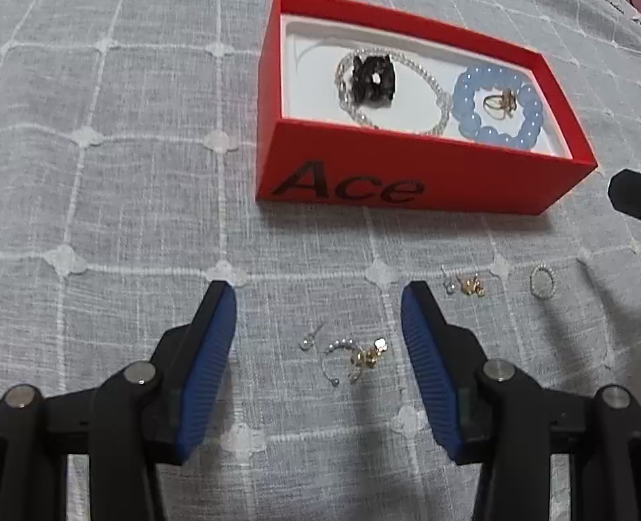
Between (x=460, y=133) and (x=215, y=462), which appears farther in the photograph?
(x=460, y=133)

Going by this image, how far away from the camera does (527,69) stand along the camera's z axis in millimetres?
229

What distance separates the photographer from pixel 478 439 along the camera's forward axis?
6.7cm

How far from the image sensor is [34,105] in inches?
6.98

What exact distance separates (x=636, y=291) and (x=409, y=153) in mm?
213

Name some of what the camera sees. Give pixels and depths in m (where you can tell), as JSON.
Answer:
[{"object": "blue bead bracelet", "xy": [496, 106]}, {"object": "grey checked cover", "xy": [62, 99], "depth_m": 0.184}, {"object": "small pearl ring", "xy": [540, 283]}, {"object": "red box", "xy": [401, 182], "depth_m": 0.188}]

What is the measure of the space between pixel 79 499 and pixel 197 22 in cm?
27.1

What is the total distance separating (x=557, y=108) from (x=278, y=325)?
0.204 m

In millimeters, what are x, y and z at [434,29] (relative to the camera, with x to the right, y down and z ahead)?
(66, -129, 204)

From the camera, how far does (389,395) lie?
174 millimetres

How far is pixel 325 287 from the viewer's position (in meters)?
0.187

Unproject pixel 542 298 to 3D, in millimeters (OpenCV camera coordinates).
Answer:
(124, 26, 212)

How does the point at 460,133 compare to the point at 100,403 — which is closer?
the point at 100,403

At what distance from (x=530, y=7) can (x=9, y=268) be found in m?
0.522

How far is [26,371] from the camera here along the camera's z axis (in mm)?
136

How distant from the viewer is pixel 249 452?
150 millimetres

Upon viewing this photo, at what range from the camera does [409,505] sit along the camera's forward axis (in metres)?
0.155

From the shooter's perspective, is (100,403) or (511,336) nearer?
(100,403)
